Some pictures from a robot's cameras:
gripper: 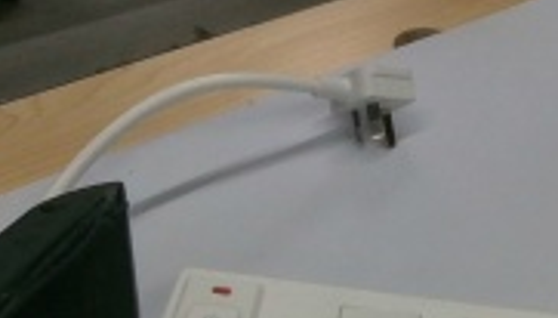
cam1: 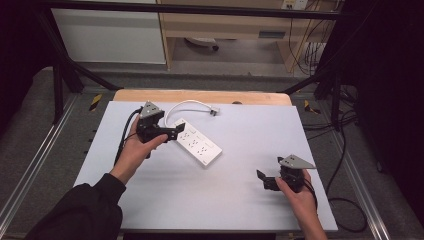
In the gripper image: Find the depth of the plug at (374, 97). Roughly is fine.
Depth: 32 cm.
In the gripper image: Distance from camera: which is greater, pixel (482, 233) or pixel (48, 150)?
The more distant is pixel (48, 150).
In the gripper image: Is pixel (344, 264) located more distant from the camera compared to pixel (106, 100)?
No.
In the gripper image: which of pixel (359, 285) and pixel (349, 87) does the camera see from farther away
Pixel (349, 87) is deeper.
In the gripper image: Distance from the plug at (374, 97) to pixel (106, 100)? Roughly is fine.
17 cm
